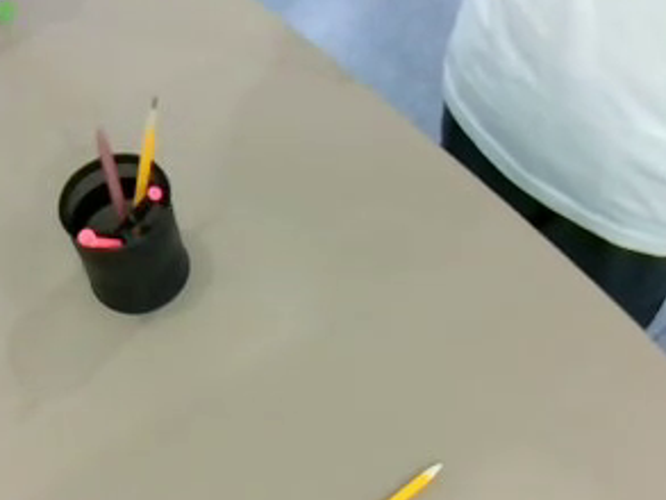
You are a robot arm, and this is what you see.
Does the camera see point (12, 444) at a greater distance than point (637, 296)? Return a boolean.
False
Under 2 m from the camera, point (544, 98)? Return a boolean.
True
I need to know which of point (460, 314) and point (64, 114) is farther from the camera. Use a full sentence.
Between point (460, 314) and point (64, 114), the greater distance from the camera belongs to point (64, 114).
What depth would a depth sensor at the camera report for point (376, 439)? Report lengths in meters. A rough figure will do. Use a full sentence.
Relative to the camera, point (376, 439) sits at a depth of 0.58 m.
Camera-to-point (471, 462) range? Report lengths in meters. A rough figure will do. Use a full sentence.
The range from the camera to point (471, 462) is 0.57 m.
